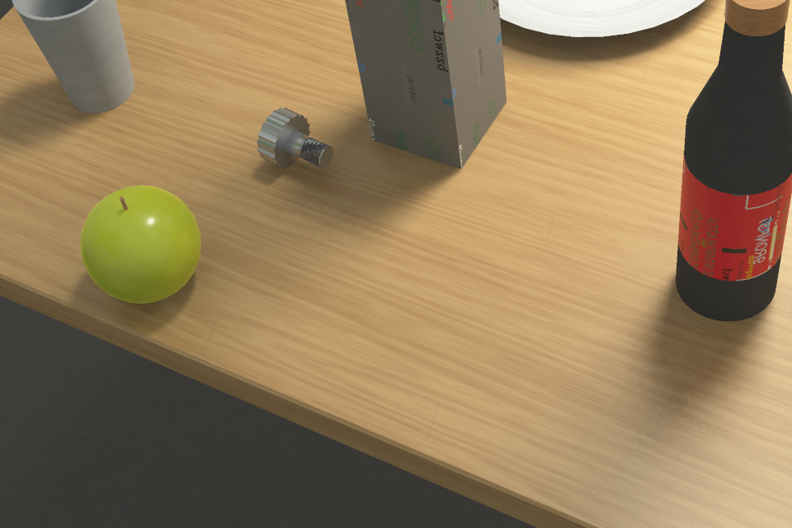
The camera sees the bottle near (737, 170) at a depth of 70.3cm.
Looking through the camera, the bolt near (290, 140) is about 90.9cm away.
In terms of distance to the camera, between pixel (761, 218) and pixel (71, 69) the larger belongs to pixel (71, 69).
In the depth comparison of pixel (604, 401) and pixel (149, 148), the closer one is pixel (604, 401).
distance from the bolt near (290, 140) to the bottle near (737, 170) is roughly 32.5cm
